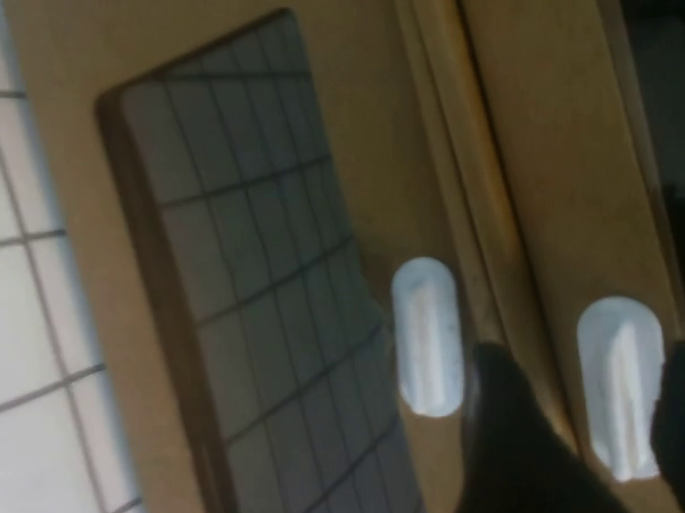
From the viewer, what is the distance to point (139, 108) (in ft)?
0.743

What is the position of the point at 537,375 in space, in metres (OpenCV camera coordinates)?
(0.045, 0.028, 0.161)

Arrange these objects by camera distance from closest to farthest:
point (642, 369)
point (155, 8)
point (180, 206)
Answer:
point (642, 369) < point (155, 8) < point (180, 206)

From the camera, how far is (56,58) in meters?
0.222

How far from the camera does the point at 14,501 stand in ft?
0.668

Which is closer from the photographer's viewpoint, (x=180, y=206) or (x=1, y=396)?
(x=1, y=396)

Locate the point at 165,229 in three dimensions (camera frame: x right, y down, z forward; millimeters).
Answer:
(-61, -9, 236)

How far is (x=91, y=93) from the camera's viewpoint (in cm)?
22.1

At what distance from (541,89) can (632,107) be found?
0.74 inches

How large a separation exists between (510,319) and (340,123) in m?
0.065

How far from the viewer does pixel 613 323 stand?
0.147 metres

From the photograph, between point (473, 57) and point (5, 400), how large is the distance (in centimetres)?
16.7

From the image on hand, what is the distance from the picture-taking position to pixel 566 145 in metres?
0.151

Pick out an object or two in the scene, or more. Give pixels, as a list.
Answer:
- dark rectangular film window [244,298]

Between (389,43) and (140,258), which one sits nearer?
(389,43)

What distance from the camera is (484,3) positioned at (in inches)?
6.02

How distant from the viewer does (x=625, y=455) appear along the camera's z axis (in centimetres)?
14.8

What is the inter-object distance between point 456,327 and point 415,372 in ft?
0.051
